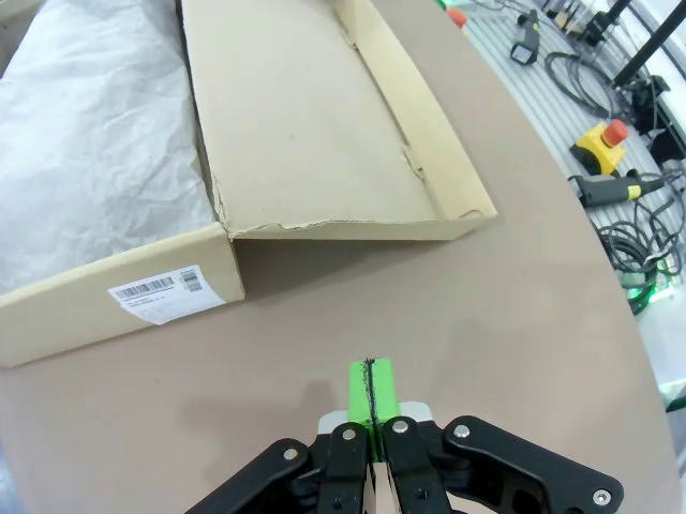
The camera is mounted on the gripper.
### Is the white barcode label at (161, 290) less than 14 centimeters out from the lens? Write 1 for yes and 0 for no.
0

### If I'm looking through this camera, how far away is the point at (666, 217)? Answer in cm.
About 56.1 centimeters.

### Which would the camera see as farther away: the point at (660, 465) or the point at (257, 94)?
The point at (660, 465).

